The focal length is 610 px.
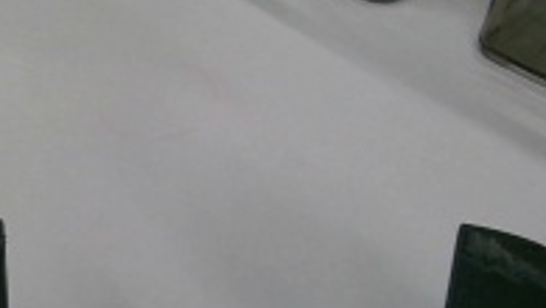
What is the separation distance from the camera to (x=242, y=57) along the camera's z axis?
0.214 meters

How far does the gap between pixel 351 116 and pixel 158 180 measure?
63 millimetres

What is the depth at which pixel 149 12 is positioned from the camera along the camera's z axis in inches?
9.16

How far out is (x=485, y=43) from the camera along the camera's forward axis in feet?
0.719

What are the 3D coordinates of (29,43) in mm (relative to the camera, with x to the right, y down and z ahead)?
(-90, -42, 219)

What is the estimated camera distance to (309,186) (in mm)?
173

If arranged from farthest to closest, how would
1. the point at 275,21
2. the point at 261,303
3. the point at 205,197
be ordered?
1. the point at 275,21
2. the point at 205,197
3. the point at 261,303

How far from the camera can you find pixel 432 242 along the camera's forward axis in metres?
0.161

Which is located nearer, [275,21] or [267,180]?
[267,180]

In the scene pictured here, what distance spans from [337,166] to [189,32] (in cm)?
8.2

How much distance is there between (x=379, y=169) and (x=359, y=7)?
8.0 centimetres

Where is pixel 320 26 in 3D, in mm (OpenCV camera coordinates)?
(16, -44, 226)

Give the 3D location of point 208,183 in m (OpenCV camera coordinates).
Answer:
(-0.019, 0.008, 0.173)

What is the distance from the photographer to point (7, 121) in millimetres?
189

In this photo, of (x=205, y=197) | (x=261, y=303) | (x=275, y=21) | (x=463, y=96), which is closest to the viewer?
(x=261, y=303)

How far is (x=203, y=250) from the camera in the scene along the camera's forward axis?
156 mm

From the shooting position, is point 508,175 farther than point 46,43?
No

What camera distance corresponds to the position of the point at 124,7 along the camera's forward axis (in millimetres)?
236

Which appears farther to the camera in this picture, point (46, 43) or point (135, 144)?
point (46, 43)

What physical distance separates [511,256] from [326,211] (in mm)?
80

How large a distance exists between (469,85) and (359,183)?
0.055m

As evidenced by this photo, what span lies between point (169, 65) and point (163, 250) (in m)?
0.078

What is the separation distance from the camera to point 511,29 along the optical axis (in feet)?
0.692
